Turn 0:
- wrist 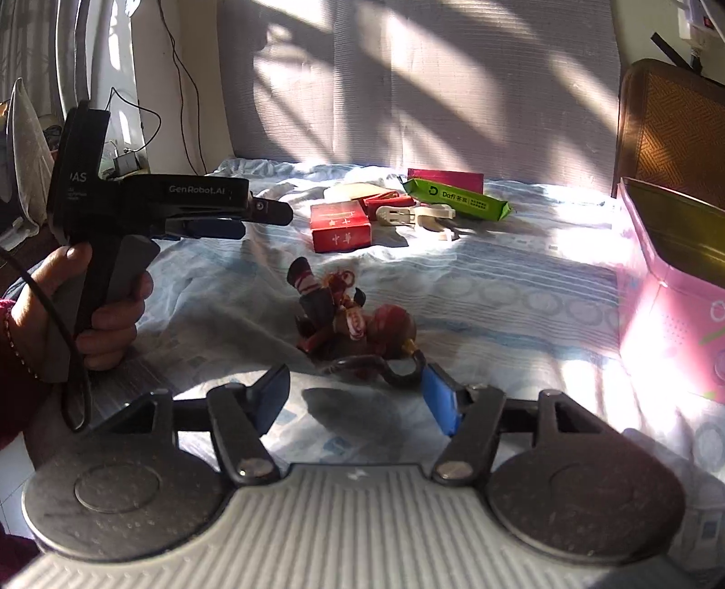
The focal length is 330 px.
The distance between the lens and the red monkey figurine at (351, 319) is 0.175 metres.
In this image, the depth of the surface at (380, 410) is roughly 0.160 metres.
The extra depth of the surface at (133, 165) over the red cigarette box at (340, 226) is 0.386 metres.
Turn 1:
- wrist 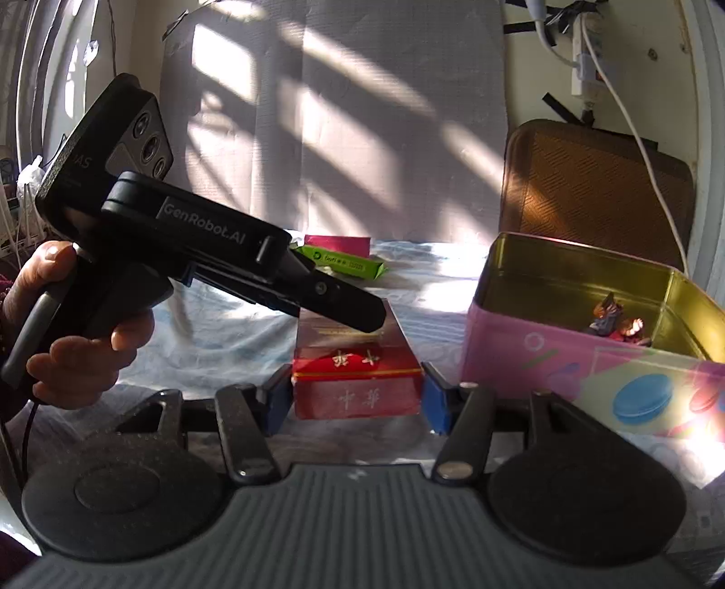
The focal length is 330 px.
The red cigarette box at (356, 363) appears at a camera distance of 0.121 metres.
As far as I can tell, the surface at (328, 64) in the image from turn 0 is 0.509 metres from the camera.
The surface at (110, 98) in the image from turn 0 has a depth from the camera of 0.661 metres.
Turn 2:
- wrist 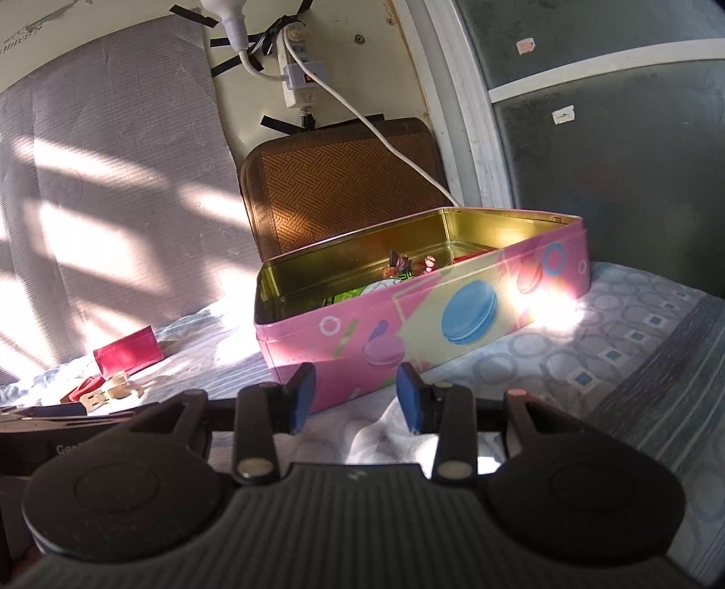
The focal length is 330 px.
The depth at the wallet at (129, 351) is 0.387 metres.
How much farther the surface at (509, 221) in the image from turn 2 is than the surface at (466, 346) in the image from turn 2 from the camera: 0.143 metres.
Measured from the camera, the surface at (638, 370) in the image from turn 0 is 0.149 metres away.
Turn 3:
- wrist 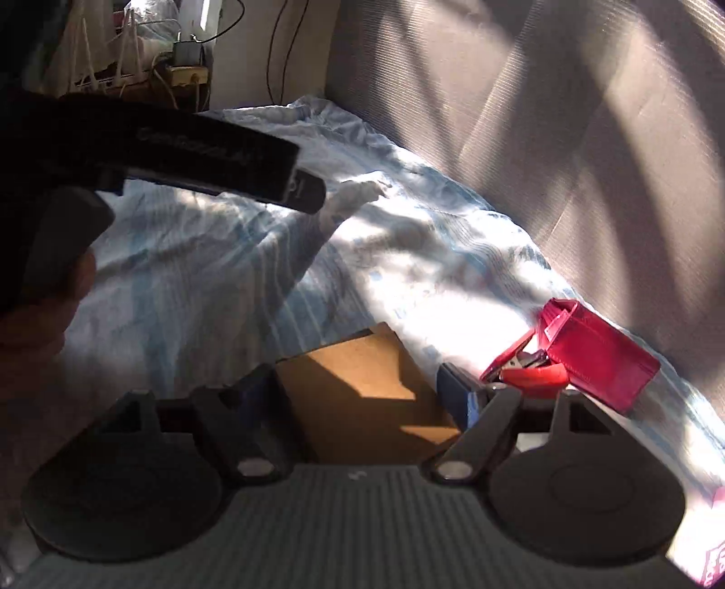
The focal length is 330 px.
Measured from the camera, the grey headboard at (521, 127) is 0.299 metres away.
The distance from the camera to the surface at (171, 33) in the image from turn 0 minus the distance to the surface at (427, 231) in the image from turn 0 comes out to 0.242 metres.
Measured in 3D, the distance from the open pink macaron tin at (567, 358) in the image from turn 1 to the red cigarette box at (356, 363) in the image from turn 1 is 0.155 metres.
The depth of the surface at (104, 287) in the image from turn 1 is 0.120 metres.
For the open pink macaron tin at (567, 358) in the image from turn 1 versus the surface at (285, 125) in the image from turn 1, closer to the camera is the open pink macaron tin at (567, 358) in the image from turn 1.
